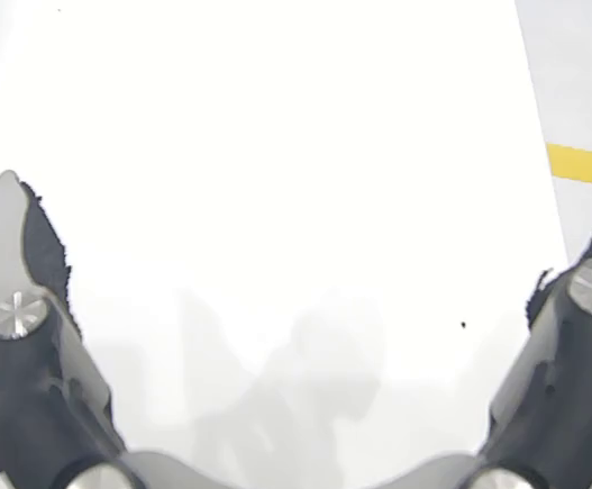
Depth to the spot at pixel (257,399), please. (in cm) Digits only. 20.8
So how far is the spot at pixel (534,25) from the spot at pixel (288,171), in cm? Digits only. 147.6
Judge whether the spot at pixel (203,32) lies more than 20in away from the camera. No
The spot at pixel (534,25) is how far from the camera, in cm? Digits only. 142.3
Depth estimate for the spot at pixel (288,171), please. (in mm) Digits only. 250
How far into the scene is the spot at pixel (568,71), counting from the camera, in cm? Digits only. 136.3
